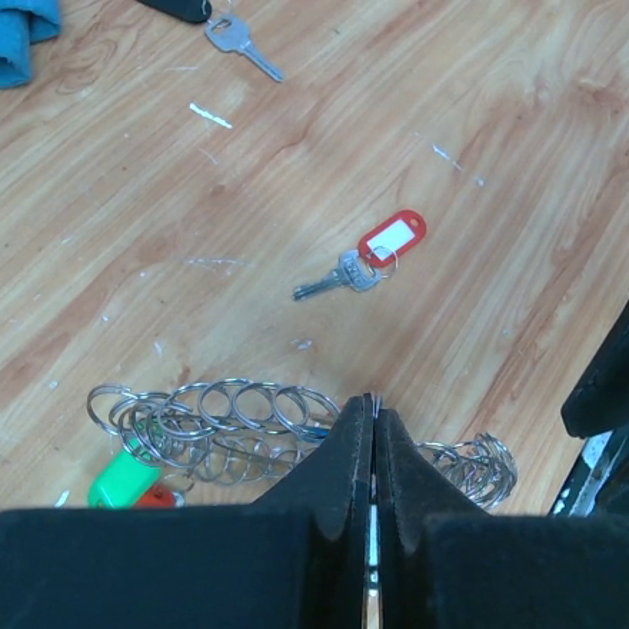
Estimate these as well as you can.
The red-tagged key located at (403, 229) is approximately 2.2 cm in width.
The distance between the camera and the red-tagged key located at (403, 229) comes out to 33.6 cm.
